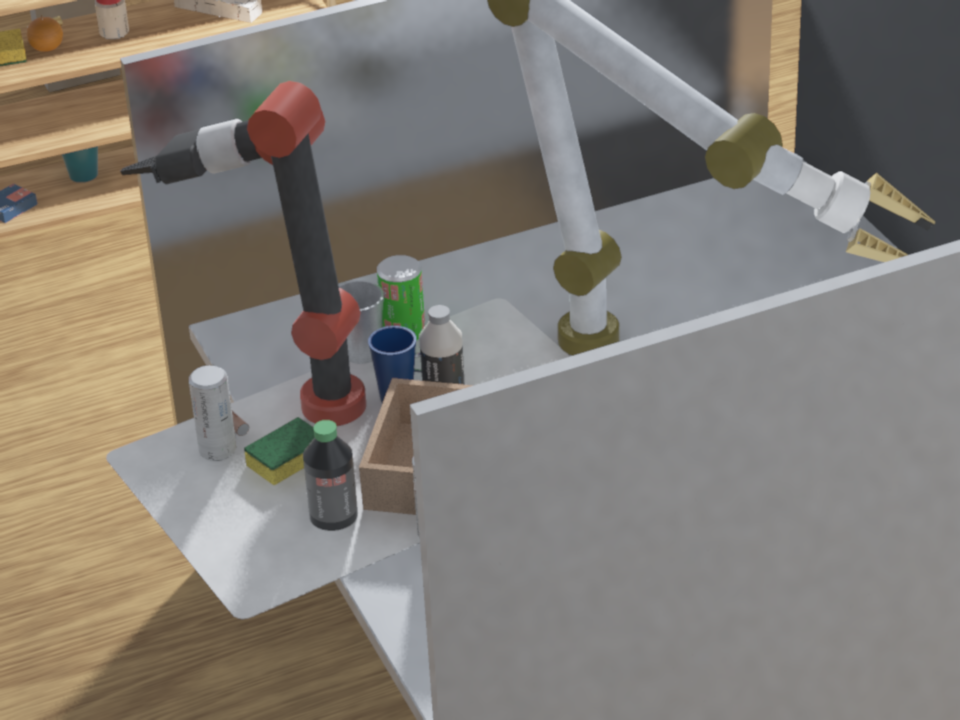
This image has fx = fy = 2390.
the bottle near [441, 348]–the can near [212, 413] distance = 0.34m
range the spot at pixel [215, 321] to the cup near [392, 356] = 0.38m
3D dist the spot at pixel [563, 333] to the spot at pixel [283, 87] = 0.61m
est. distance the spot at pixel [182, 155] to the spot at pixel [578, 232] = 0.58m
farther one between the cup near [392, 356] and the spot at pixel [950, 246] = The cup near [392, 356]
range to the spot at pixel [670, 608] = 2.90m
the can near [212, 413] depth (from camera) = 3.31m
